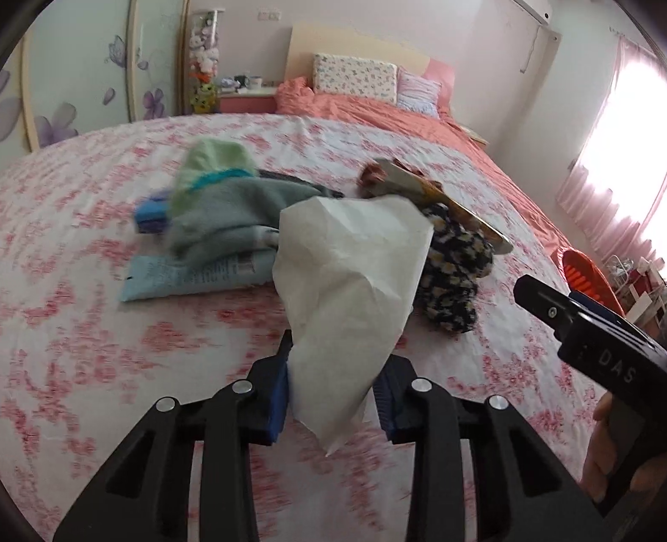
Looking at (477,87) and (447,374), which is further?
(477,87)

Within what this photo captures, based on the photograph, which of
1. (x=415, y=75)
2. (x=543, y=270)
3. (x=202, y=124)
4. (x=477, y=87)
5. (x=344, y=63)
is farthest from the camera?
(x=477, y=87)

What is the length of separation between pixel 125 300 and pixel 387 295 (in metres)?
0.151

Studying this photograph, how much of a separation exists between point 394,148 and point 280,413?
0.386m

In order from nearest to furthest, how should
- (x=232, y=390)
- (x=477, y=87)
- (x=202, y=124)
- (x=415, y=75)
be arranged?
(x=232, y=390) → (x=202, y=124) → (x=415, y=75) → (x=477, y=87)

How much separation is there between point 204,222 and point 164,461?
10.9cm

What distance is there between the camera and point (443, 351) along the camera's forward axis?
0.152 m

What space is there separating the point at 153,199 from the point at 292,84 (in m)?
1.839

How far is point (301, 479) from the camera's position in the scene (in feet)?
0.297

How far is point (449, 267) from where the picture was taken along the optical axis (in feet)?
0.456

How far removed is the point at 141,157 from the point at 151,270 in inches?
8.27

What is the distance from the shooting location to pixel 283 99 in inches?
52.90

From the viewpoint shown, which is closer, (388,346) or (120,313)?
(388,346)

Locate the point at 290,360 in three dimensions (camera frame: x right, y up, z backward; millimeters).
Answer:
(-16, -33, -91)

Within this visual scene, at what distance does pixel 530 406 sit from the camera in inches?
5.15

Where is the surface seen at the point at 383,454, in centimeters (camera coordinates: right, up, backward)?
(2.5, -9.1, -10.5)

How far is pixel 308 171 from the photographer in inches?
10.24

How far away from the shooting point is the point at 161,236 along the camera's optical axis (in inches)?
6.48

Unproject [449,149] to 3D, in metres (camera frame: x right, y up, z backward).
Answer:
(0.231, 0.243, -0.447)

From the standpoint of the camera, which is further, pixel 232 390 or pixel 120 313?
pixel 120 313

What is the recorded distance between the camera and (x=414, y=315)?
0.544 feet

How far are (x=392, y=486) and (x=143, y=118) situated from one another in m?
1.893

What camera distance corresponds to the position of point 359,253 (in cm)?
9.3
